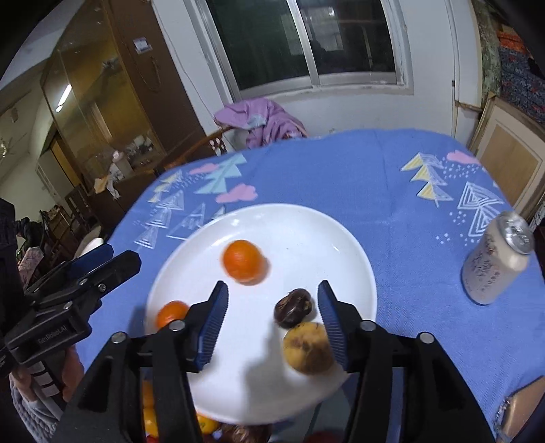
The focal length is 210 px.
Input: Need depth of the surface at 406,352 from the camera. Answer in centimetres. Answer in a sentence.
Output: Seen from the camera, the surface at 406,352 lies at a depth of 6.2 cm.
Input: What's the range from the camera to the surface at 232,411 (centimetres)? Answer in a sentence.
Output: Relative to the camera, the surface at 232,411 sits at a depth of 12.9 cm.
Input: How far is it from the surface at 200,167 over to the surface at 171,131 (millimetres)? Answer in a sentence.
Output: In the real scene, the surface at 200,167 and the surface at 171,131 are separated by 777 mm, point to point.
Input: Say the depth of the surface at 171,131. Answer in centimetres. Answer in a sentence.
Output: Along the camera's viewing axis, the surface at 171,131 is 102.8 cm out.
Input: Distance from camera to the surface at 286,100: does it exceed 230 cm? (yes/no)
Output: No
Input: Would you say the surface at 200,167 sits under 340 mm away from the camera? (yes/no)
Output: No
